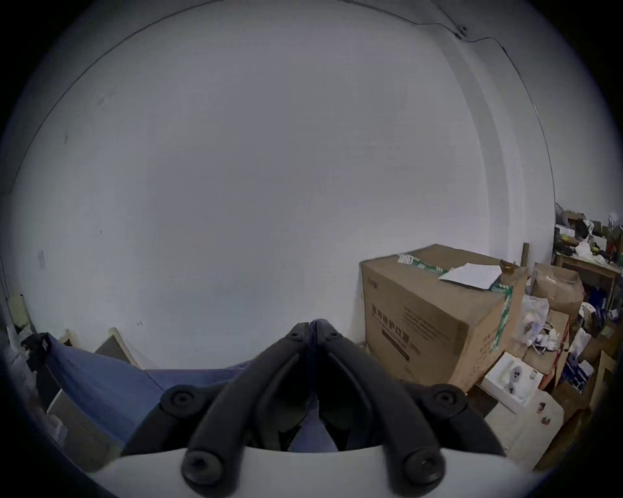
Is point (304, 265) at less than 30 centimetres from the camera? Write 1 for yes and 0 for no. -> 0
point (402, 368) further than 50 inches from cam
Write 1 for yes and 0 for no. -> 0
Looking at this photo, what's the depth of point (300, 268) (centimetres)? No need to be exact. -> 81
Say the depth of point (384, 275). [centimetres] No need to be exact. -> 68
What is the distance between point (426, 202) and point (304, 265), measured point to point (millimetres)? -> 736
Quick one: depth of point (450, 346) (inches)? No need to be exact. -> 14
